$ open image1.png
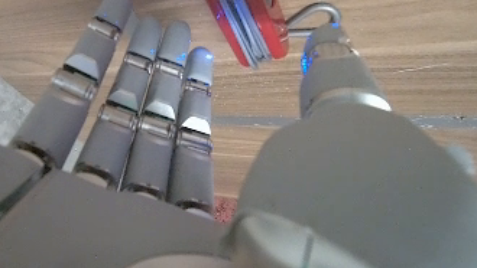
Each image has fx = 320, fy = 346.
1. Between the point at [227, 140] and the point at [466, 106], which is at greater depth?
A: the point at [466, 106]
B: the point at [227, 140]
B
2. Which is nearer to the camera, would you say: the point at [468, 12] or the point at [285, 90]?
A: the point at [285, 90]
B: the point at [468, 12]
B
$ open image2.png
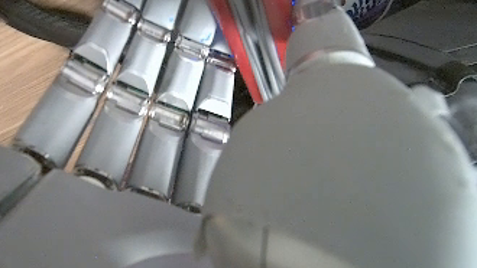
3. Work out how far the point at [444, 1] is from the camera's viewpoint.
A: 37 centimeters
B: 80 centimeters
A
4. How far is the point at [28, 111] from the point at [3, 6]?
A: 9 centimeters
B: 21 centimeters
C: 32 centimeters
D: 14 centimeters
B
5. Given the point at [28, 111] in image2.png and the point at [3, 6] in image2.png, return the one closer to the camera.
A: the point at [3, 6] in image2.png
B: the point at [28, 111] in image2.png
A
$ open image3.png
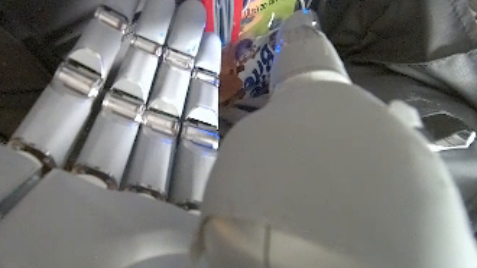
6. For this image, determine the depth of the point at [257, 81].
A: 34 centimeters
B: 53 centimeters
A
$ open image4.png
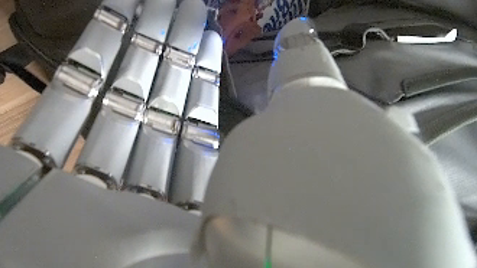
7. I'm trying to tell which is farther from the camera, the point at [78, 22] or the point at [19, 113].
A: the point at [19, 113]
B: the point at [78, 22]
A
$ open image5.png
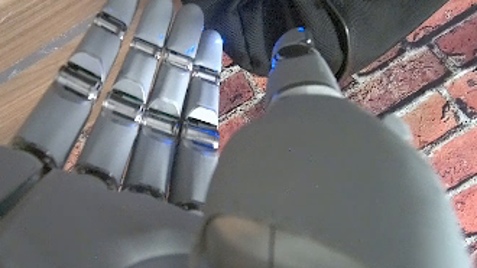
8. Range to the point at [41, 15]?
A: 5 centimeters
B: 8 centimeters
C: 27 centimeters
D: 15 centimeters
C
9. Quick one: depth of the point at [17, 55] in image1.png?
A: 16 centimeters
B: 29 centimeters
B
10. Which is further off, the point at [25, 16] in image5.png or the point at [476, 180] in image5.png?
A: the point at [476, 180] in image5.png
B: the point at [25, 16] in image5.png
A
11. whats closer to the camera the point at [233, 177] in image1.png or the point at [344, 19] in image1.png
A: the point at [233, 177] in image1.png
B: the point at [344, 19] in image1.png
B
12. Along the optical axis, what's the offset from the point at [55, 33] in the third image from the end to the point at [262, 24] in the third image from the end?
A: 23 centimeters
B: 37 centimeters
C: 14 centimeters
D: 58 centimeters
C
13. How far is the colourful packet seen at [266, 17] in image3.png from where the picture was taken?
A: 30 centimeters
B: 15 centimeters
A
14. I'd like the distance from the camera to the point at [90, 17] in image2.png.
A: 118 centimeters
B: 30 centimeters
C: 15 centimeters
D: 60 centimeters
B
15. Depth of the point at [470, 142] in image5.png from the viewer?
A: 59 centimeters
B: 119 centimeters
A
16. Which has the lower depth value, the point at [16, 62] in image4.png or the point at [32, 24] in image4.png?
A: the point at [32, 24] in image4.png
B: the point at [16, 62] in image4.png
A
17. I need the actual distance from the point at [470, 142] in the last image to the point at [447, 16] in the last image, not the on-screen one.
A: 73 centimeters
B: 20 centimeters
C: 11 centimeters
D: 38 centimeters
B
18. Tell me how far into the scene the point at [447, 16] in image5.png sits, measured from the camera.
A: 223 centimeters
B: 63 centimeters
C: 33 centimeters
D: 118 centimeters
B
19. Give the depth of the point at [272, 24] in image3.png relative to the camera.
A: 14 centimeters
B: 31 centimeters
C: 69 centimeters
B
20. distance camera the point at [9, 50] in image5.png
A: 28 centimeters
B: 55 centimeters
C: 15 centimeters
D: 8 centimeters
A
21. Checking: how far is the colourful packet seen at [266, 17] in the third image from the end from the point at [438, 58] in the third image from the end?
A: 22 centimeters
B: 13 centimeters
B
